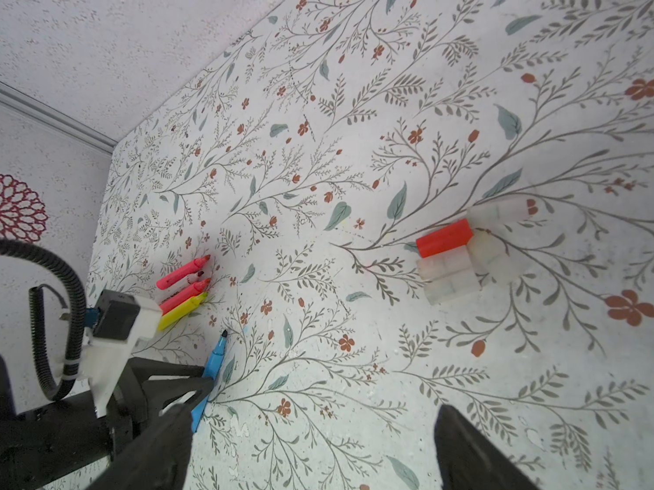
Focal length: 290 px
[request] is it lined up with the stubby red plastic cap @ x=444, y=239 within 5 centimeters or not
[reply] no
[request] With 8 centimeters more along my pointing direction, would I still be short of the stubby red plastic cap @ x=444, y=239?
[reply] yes
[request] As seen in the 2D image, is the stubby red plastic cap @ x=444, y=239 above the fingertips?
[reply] yes
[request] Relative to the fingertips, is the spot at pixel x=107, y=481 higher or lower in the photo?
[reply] lower
